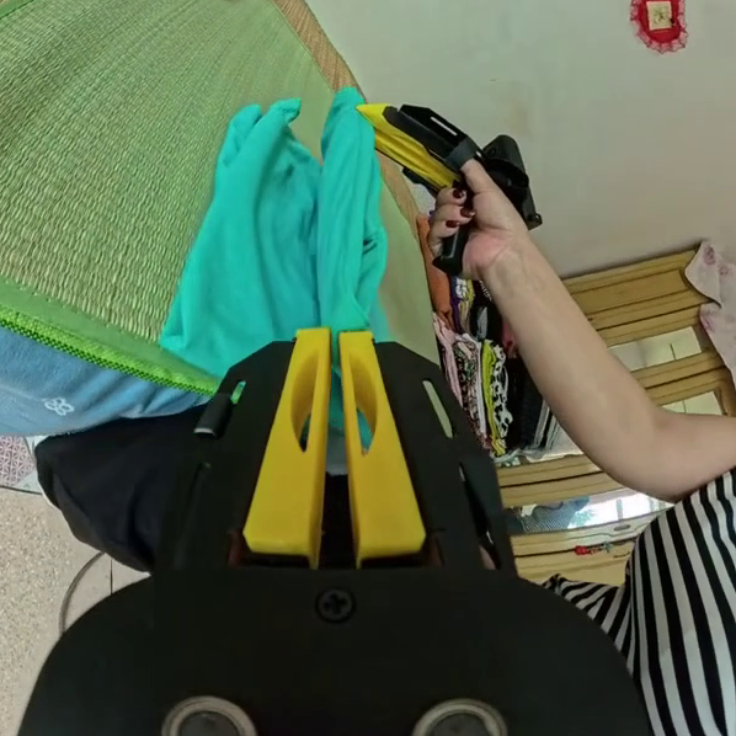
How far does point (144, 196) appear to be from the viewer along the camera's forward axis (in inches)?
9.96

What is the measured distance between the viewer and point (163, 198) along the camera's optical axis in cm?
27.4

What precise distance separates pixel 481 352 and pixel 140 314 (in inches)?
58.54

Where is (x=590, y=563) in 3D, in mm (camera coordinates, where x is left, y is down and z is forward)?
(-1528, 1334, 1889)

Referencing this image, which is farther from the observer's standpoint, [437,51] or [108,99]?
[437,51]

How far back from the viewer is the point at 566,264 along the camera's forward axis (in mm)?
2411

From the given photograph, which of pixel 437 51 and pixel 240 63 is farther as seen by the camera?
pixel 437 51

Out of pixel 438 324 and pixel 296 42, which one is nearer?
pixel 296 42

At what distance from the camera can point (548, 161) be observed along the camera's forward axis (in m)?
1.520

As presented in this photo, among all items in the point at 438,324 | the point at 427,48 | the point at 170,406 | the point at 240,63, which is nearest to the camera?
the point at 170,406

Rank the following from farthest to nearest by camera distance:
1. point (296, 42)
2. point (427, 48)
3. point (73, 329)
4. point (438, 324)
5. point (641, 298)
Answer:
point (641, 298) → point (438, 324) → point (427, 48) → point (296, 42) → point (73, 329)

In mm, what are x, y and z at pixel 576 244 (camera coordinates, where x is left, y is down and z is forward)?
(-1546, -866, 2186)

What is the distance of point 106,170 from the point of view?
212mm

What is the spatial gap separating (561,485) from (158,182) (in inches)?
105.77

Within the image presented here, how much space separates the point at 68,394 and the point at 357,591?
295 mm

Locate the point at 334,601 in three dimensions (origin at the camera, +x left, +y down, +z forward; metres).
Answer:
(0.005, 0.040, 0.052)

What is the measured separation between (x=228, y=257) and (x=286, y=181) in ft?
0.719

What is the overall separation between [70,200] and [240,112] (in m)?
0.344

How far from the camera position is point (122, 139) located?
226 millimetres

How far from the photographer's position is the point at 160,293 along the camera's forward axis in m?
0.263

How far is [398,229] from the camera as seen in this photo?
48.80 inches

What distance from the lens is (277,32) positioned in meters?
0.565

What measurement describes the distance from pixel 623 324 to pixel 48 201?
302.0 centimetres
